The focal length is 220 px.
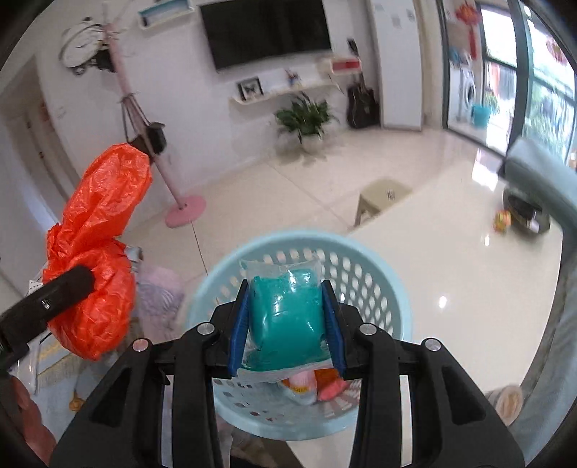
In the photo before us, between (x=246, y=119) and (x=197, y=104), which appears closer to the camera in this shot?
(x=197, y=104)

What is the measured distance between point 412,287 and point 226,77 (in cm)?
175.1

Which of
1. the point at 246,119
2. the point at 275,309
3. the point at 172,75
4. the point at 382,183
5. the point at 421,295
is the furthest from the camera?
the point at 246,119

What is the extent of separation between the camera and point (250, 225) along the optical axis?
4.412 feet

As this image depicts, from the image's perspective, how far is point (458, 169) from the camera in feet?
2.369

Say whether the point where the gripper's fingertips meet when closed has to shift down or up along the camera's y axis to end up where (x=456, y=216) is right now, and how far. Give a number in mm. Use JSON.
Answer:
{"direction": "up", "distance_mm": 95}

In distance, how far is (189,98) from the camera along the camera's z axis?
4.258 ft

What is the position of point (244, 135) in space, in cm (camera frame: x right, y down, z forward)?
(-35.5, -82.2, 169.1)

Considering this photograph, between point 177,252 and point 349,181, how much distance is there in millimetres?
1247

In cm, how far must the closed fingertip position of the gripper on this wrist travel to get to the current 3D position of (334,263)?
19.7

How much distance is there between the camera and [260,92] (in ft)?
4.964

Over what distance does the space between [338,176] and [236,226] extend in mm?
801

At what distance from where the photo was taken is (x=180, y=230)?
4.738ft

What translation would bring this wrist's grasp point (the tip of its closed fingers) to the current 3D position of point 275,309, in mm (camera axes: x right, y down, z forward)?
(-7, 0, -26)

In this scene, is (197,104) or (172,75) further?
(197,104)

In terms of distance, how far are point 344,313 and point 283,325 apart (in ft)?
0.098

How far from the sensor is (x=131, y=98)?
3.044 feet

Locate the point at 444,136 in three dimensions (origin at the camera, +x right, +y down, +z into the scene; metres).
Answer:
(1.725, -1.069, 1.811)

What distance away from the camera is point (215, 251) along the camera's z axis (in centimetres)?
124.7

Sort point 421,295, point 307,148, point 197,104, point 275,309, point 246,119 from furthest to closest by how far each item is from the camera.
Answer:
point 307,148
point 246,119
point 197,104
point 421,295
point 275,309

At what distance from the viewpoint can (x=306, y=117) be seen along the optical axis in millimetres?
1576

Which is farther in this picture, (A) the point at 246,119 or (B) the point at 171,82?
(A) the point at 246,119

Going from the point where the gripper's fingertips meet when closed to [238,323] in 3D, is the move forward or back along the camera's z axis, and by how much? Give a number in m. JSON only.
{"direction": "back", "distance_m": 0.043}

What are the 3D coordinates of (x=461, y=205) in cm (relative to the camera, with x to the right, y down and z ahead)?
(59.7, -9.9, 58.6)

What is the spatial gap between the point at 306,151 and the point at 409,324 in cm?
184.2

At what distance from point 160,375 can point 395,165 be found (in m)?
1.840

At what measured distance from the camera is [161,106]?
121.5cm
